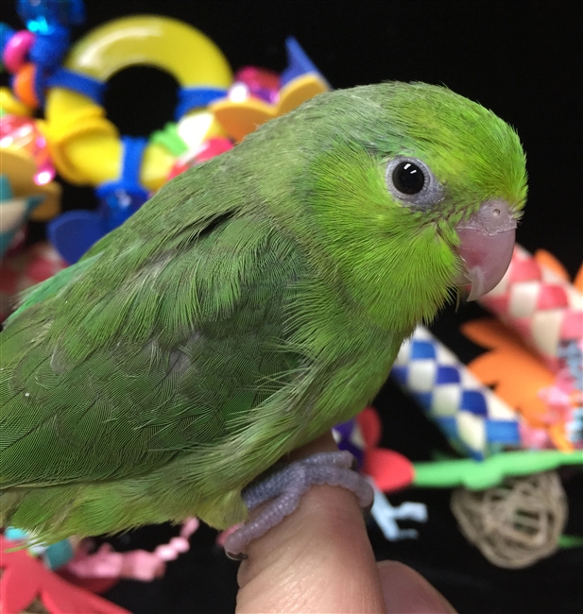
[request] Which is nearer to us in this shot, the surface at x=139, y=450 or the yellow plastic ring toy? Use a full sentence.
[reply] Of the surface at x=139, y=450 and the yellow plastic ring toy, the one in front from the camera's view is the surface at x=139, y=450.
[request] How far is the surface at x=60, y=125 from where the picture was taken? Use a full sentence.
[reply] The photo places the surface at x=60, y=125 at a depth of 21.7 centimeters.
[request] How far off is the surface at x=183, y=214 from whoever took this picture? Use a full sentence.
[reply] The estimated depth of the surface at x=183, y=214 from the camera is 16.8 centimeters.
[request] depth of the surface at x=368, y=74
Use a full sentence.
[reply] The distance between the lens and the surface at x=368, y=74 is 24.3 centimeters.
